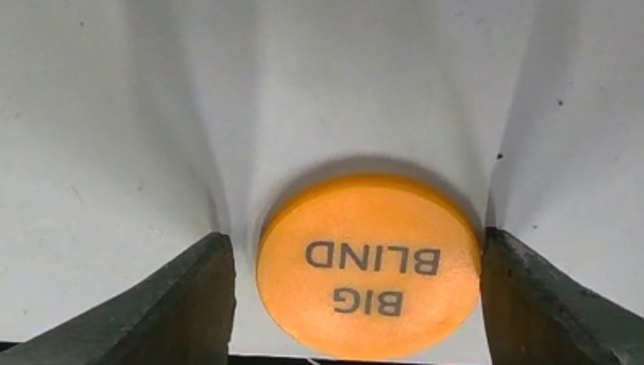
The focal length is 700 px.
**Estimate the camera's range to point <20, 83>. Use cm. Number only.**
13.0

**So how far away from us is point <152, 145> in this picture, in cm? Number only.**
13.6

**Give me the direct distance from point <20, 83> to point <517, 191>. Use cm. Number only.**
9.6

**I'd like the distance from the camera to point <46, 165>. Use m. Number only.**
0.139

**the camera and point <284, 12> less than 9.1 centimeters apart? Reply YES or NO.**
NO

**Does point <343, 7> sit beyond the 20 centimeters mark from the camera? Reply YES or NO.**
NO

